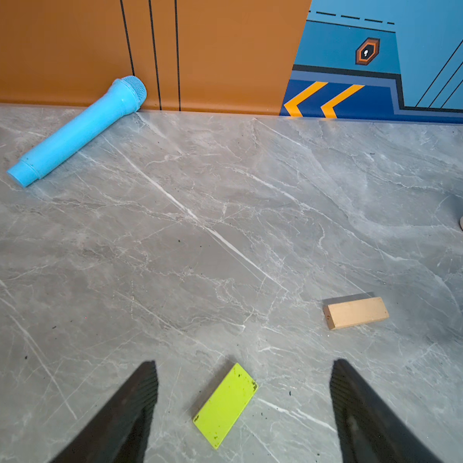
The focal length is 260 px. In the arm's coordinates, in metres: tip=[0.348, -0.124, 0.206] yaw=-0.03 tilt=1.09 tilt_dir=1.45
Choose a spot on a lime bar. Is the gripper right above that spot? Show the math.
Lime bar: pixel (217, 417)
Spot straight below the gripper: (208, 405)
Gap right in the picture: about 0.009 m
Gap up in the picture: about -0.008 m
Picture right, in the arm's axes = (cos(yaw), sin(yaw)) = (cos(-0.03), sin(-0.03)) = (1.000, -0.030)
Picture up, in the arm's axes = (-sin(yaw), cos(yaw)) = (0.030, 1.000)
Move = gap right * picture right + gap up * picture up = 0.009 * (1.000, -0.030) + (-0.008) * (0.030, 1.000) = (0.009, -0.008) m
Target = tip + move = (0.348, -0.124) + (0.009, -0.008) = (0.357, -0.132) m
Length of the move = sqrt(0.009^2 + (-0.008)^2) = 0.012 m
Lined up (within 0.02 m)? 0.012 < 0.02, so yes
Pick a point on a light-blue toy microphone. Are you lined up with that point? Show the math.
Light-blue toy microphone: pixel (121, 102)
Spot straight below the gripper: (208, 405)
Gap right in the picture: about -0.163 m
Gap up in the picture: about 0.372 m
Picture right, in the arm's axes = (cos(yaw), sin(yaw)) = (cos(-0.03), sin(-0.03)) = (1.000, -0.030)
Picture up, in the arm's axes = (-sin(yaw), cos(yaw)) = (0.030, 1.000)
Move = gap right * picture right + gap up * picture up = -0.163 * (1.000, -0.030) + 0.372 * (0.030, 1.000) = (-0.152, 0.377) m
Target = tip + move = (0.348, -0.124) + (-0.152, 0.377) = (0.196, 0.253) m
Length of the move = sqrt((-0.152)^2 + 0.377^2) = 0.406 m
Lined up (within 0.02 m)? 0.406 >= 0.02, so no
